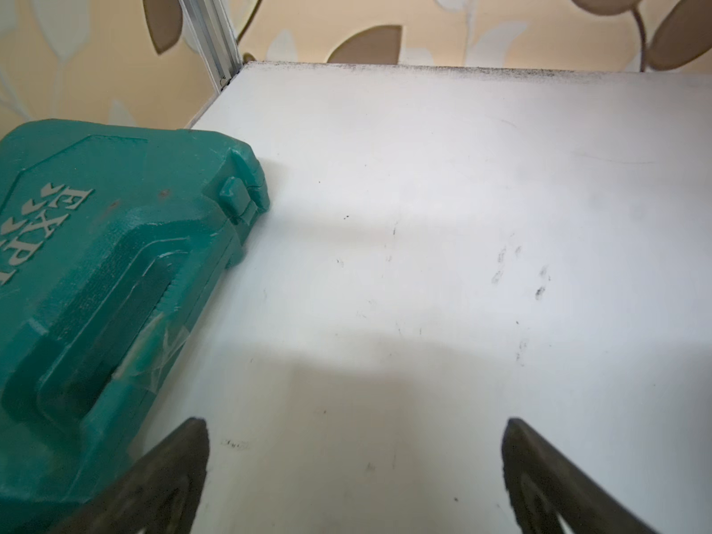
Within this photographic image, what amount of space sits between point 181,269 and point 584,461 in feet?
0.69

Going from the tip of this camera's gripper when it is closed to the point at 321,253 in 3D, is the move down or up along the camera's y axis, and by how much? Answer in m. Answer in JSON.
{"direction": "up", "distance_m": 0.059}

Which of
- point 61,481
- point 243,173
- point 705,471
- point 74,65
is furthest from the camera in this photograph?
point 74,65

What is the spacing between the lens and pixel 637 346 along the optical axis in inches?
6.17

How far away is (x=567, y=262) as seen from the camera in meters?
0.19

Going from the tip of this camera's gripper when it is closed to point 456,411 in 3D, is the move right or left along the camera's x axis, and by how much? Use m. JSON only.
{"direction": "right", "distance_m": 0.049}

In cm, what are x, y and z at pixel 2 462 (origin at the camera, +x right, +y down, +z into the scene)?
(-11.6, 6.0, 9.8)

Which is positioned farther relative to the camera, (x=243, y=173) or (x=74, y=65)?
(x=74, y=65)

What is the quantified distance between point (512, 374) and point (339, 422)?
9.1cm

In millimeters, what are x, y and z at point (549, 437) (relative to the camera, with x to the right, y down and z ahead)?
(89, 74, 138)

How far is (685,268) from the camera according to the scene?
180 millimetres

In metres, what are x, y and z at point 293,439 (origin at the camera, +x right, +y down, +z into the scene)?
(-0.030, 0.078, 0.144)

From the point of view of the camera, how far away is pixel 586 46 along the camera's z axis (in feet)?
1.08

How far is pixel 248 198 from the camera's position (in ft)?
0.63

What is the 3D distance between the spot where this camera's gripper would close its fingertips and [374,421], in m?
0.06

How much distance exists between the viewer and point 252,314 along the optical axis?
0.18m

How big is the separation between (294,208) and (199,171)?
2.79 inches

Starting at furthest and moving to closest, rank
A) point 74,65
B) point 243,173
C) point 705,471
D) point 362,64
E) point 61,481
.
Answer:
point 362,64
point 74,65
point 243,173
point 705,471
point 61,481

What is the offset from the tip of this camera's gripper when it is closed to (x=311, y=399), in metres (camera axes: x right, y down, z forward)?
(-0.023, 0.014, 0.059)

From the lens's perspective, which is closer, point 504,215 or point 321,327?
point 321,327

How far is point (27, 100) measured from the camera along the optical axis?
0.22m

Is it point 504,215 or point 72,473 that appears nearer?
point 72,473

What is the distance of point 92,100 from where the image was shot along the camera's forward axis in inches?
10.36

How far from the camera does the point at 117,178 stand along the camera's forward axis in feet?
0.58

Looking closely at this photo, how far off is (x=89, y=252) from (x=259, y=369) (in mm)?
100

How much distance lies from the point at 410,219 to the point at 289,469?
16.0cm

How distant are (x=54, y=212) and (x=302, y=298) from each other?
0.14 m
